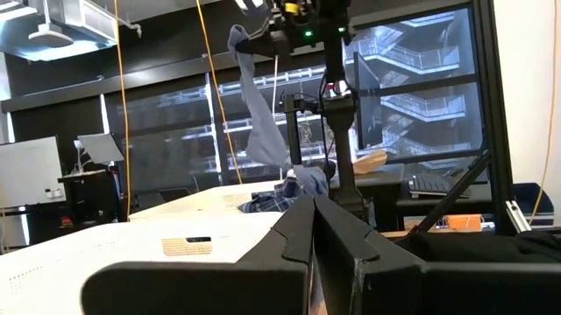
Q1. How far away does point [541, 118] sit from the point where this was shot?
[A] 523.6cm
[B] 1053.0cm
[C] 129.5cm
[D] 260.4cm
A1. D

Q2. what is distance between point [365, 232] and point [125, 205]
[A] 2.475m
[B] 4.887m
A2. A

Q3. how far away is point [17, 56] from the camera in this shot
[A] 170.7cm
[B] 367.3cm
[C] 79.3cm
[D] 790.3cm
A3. B

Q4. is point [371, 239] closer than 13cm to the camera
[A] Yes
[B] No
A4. A

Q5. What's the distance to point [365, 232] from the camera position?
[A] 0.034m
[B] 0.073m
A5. B

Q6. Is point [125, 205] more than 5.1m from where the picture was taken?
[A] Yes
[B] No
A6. B

